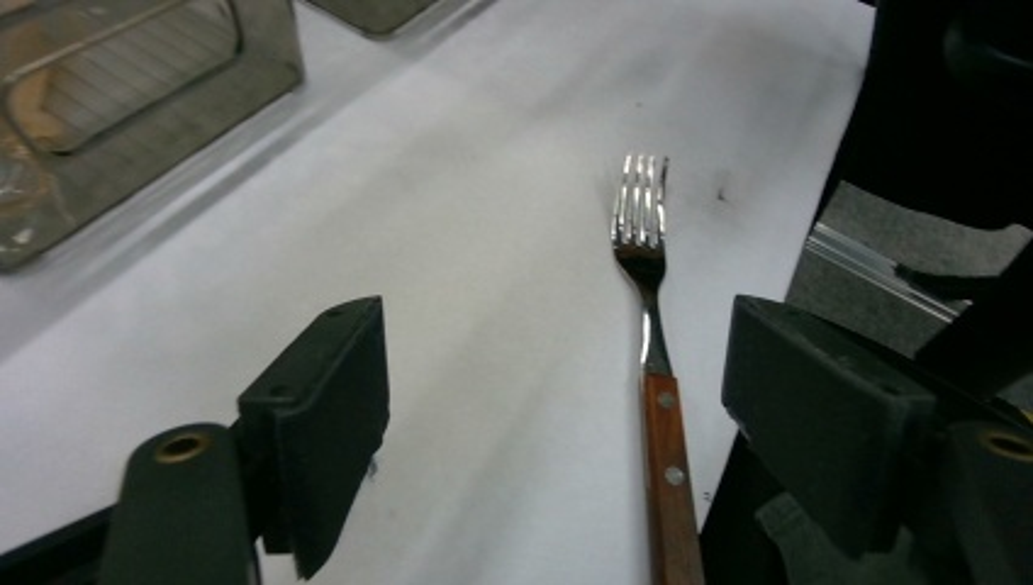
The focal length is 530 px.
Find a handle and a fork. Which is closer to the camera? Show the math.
Handle: pixel (668, 481), depth ≈ 17.5 cm
Fork: pixel (637, 227), depth ≈ 24.4 cm
Compare the depths: 17.5 < 24.4
Answer: handle
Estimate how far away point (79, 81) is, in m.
0.17
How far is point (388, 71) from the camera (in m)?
0.27
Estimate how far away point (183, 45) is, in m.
0.19
